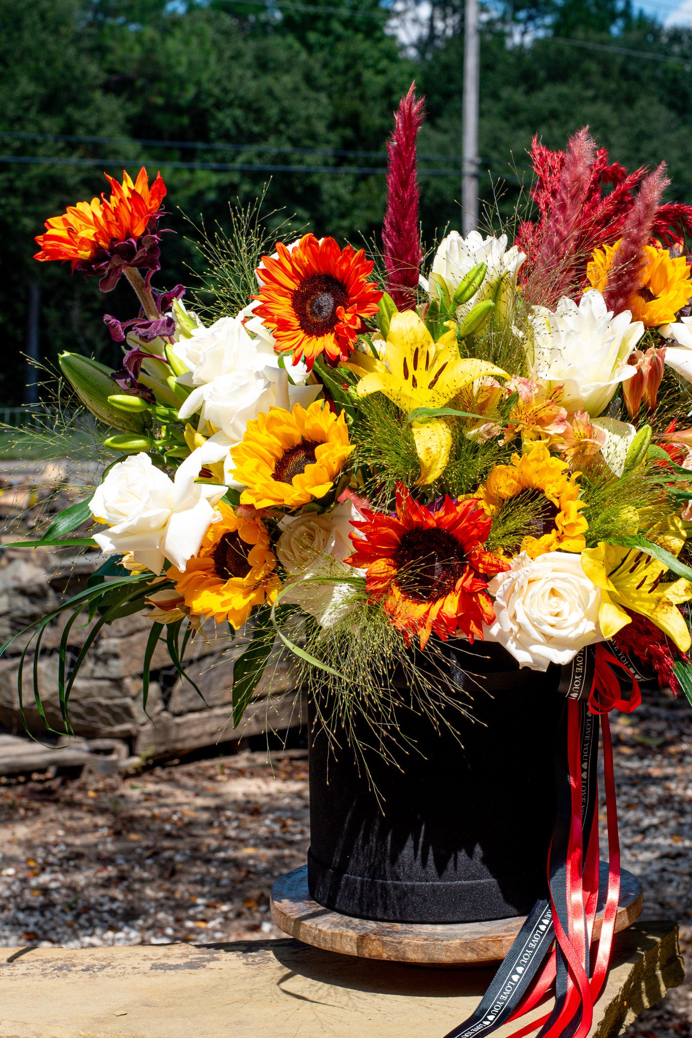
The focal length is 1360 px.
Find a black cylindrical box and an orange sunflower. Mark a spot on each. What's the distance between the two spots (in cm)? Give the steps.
Black cylindrical box: at (443, 804), depth ≈ 114.7 cm
Orange sunflower: at (430, 566), depth ≈ 103.2 cm
Difference across the image ≈ 20.5 cm
Depth difference = 114.7 − 103.2 = 11.5 cm
Distance = √(difference across the image² + depth difference²) = √(20.5² + 11.5²) = 23.5 cm
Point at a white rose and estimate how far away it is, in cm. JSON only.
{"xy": [151, 513], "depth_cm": 104.8}
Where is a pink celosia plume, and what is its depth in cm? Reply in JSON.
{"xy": [403, 204], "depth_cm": 110.7}
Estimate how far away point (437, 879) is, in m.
1.148
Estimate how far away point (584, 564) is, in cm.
103.0
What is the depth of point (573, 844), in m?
1.149
